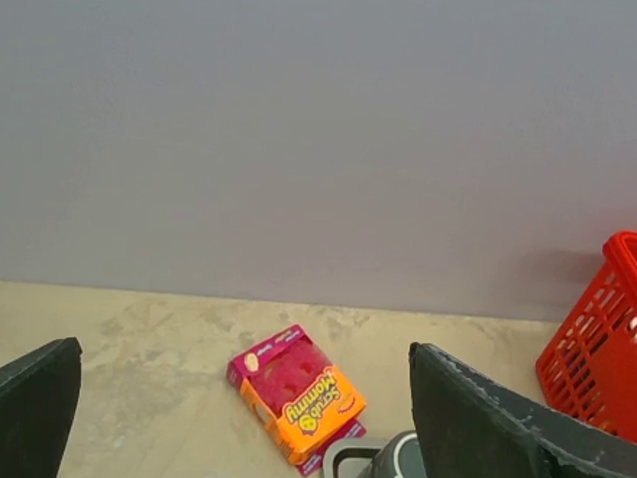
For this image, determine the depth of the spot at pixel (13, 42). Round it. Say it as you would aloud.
forty-eight centimetres

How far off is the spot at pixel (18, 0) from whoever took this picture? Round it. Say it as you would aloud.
forty-five centimetres

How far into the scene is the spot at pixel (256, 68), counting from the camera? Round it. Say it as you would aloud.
fifty-three centimetres

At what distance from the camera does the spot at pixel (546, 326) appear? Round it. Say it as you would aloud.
eighty-eight centimetres

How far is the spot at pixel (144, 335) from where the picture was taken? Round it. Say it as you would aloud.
sixty-eight centimetres

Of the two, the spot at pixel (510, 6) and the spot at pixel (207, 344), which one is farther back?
the spot at pixel (207, 344)

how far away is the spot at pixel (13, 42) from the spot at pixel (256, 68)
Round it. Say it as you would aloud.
twenty-two centimetres

